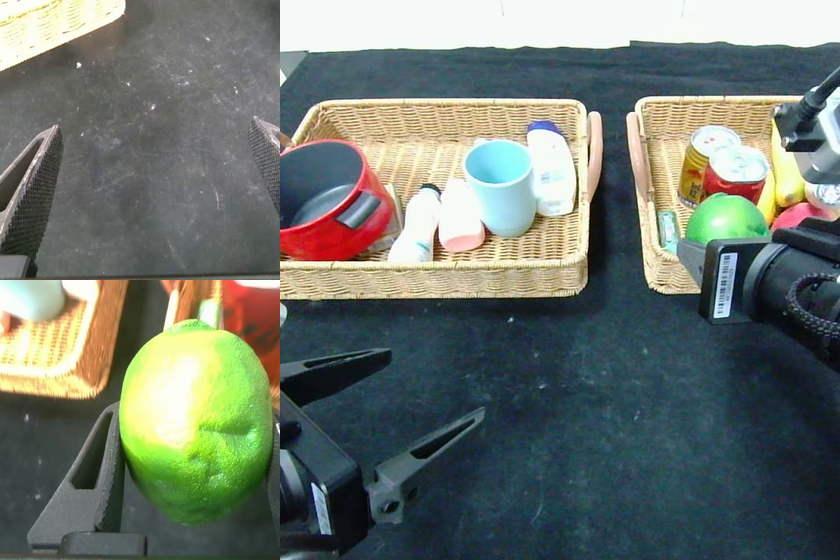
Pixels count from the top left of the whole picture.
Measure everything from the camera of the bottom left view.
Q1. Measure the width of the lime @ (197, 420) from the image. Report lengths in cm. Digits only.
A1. 6.3

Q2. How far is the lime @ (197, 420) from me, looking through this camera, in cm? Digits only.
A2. 8.6

